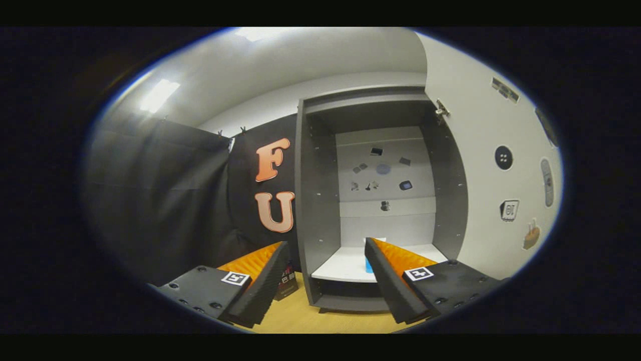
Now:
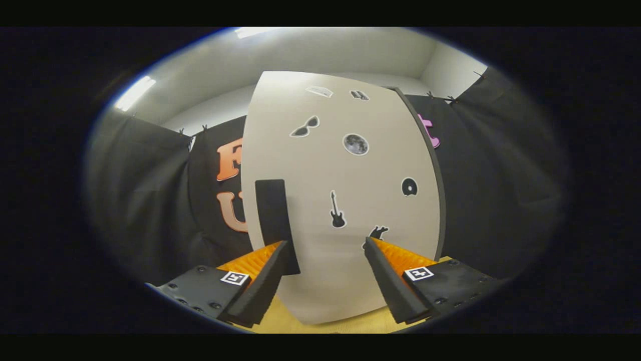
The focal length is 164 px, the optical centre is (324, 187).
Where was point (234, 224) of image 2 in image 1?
[269, 224]
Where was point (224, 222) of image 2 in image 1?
[260, 222]
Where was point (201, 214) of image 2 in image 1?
[238, 213]
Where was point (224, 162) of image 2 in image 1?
[263, 164]
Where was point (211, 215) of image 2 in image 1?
[247, 214]
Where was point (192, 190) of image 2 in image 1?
[230, 190]
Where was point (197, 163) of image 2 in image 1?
[237, 163]
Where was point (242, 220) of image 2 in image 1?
[278, 221]
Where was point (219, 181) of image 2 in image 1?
[257, 182]
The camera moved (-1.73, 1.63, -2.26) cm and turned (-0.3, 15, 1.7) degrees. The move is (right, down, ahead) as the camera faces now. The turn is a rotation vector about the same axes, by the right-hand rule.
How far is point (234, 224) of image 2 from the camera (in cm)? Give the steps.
Same point in image 1: (269, 224)
Lens distortion: too large to triangulate
Estimated depth ≈ 79.4 cm
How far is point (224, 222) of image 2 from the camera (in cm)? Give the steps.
Same point in image 1: (260, 222)
Lens distortion: too large to triangulate
Estimated depth ≈ 80.9 cm
